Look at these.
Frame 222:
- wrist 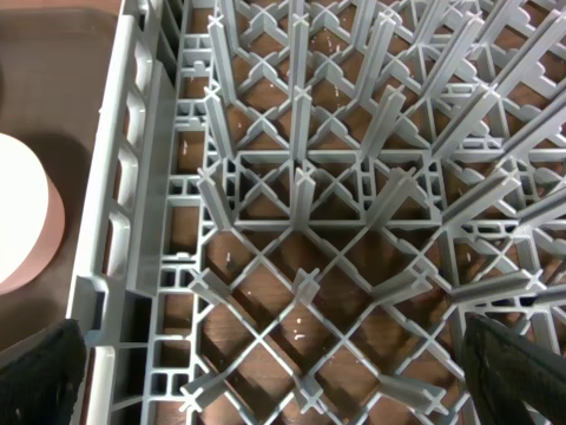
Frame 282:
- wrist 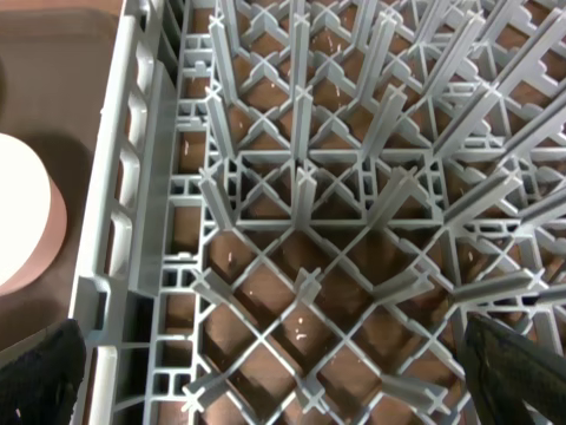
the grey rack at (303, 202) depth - 22.6 centimeters
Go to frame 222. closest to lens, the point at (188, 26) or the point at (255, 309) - the point at (255, 309)
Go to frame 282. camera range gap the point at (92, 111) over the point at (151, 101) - 6.3 centimeters
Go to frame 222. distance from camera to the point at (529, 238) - 27.3 centimeters
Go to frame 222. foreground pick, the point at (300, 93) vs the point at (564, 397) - the point at (564, 397)
